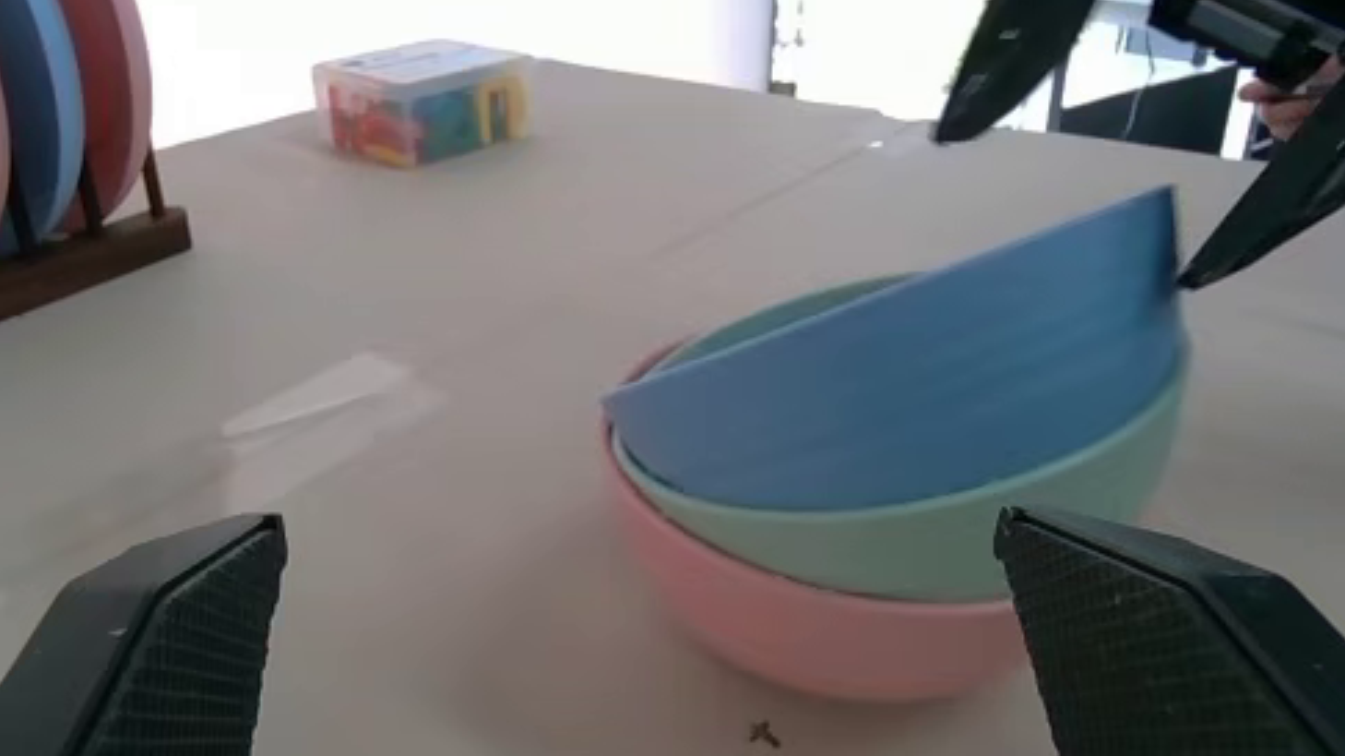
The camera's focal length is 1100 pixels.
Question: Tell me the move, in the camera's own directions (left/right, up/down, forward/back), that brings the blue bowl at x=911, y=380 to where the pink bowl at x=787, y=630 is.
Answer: Left: 18mm, down: 53mm, forward: 31mm

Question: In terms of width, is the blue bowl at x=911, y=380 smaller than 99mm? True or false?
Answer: True

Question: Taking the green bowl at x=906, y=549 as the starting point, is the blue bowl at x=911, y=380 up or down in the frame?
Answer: Up

